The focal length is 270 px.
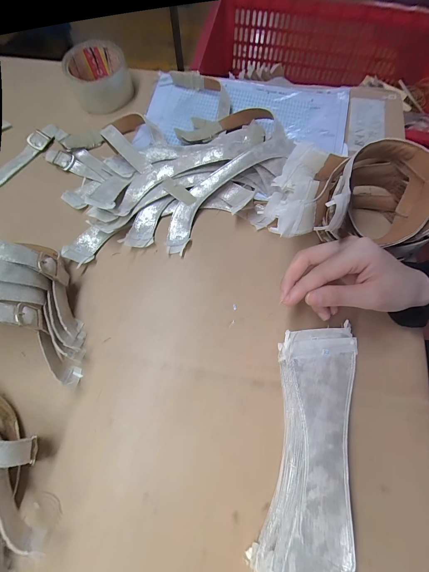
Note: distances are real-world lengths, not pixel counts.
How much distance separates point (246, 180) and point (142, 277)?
0.605 ft

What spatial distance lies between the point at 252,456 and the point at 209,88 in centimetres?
49.9

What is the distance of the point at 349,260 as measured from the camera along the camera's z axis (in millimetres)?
232

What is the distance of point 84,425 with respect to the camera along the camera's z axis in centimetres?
27.5

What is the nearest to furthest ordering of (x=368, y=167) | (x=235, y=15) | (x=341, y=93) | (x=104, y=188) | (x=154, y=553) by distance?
1. (x=154, y=553)
2. (x=368, y=167)
3. (x=104, y=188)
4. (x=341, y=93)
5. (x=235, y=15)

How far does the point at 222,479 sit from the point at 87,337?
202 millimetres

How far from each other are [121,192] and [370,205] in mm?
319

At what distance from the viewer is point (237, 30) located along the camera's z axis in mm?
802

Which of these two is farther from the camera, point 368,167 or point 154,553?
point 368,167

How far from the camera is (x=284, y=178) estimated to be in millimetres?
289

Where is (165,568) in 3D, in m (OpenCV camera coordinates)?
(-0.042, 0.244, 0.234)

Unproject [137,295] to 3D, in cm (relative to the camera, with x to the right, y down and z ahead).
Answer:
(-9.2, 1.1, 32.5)

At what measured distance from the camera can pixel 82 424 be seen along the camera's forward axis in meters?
0.275

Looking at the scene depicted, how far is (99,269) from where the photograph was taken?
13.18 inches

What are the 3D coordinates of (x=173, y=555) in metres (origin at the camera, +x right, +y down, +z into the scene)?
(-0.036, 0.236, 0.237)

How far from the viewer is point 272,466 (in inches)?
10.15

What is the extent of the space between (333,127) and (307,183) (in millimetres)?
172

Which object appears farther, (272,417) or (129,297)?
(129,297)

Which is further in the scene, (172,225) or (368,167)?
(172,225)

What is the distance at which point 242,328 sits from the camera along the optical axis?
0.304 meters

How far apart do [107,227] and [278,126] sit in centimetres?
25.4

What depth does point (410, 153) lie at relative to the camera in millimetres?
263

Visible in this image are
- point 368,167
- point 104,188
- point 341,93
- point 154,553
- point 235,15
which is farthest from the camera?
point 235,15
